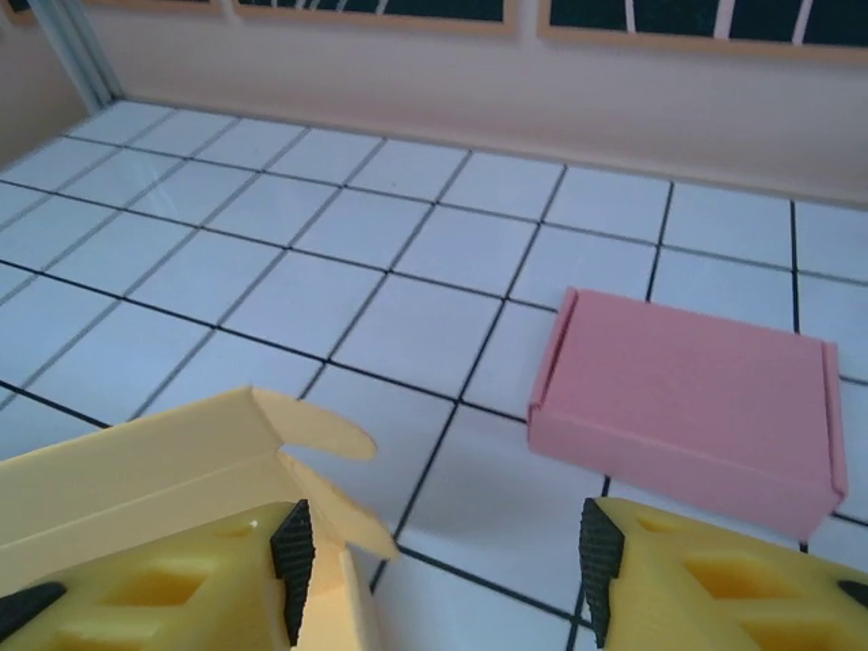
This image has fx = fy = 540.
Prompt: How far sideways must you move the gripper to be aligned with the pink box @ (685,407)?
[A] left 13 centimeters [B] right 13 centimeters
Response: B

Prompt: How far in front of the end effector tip, along its axis, is the pink box @ (685,407)?
[A] 17 centimeters [B] 61 centimeters [C] 9 centimeters [D] 32 centimeters
Response: A

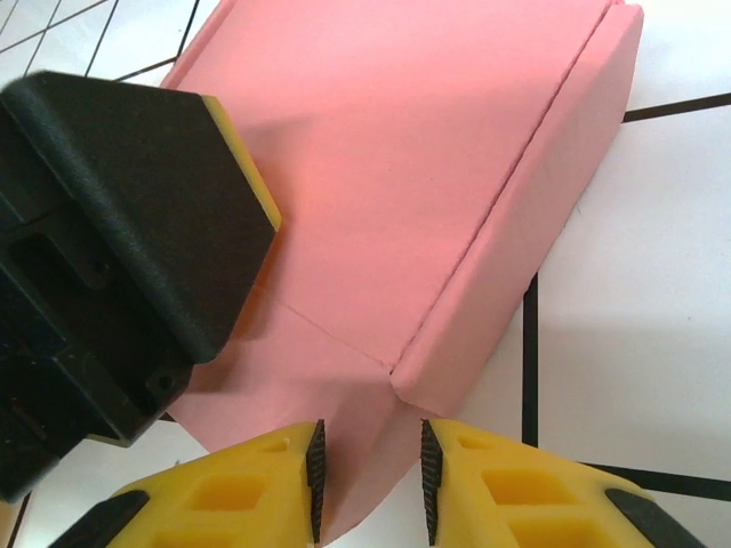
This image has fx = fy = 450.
Prompt: How far in front of the end effector tip, along its axis, is the box @ (376,171)?
[A] 3 centimeters [B] 4 centimeters
Response: B

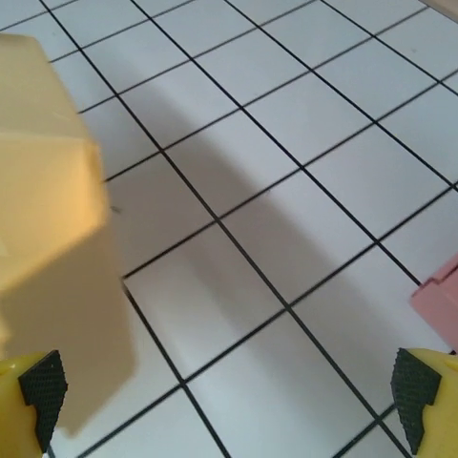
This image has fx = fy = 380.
Prompt: How far in front of the end effector tip, along its axis, is the box @ (19,191)?
[A] 4 centimeters [B] 6 centimeters
Response: B

